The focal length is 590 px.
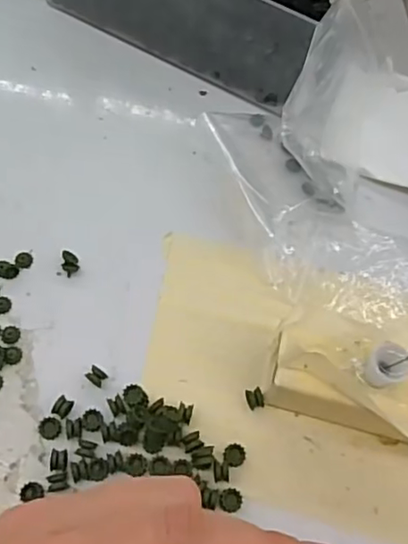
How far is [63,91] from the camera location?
32.7cm

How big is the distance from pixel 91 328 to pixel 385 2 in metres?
0.28

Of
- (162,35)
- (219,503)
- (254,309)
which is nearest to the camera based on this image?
(219,503)

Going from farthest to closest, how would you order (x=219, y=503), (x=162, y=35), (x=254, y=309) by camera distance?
(x=162, y=35), (x=254, y=309), (x=219, y=503)

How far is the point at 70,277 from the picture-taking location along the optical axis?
0.914 feet

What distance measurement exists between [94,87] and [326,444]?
0.22 meters

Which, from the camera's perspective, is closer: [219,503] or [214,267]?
[219,503]

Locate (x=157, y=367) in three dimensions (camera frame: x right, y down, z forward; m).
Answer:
(-0.020, 0.042, 0.261)

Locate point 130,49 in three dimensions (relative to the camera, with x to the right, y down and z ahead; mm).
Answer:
(-43, -132, 341)

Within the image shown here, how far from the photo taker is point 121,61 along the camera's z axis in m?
0.34

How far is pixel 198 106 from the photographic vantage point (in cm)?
32.5

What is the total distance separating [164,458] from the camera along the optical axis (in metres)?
0.24

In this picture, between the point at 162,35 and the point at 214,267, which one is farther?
the point at 162,35

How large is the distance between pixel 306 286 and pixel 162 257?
0.230ft

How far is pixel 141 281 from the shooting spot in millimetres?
279

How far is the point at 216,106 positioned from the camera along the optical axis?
0.32 m

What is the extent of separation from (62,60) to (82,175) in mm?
85

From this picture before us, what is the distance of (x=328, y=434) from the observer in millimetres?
255

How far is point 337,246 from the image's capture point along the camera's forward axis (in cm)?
28.9

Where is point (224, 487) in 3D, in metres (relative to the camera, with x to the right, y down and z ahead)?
(0.008, 0.086, 0.241)

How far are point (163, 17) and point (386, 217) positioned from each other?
0.16 meters

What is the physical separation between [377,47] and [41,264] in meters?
0.24
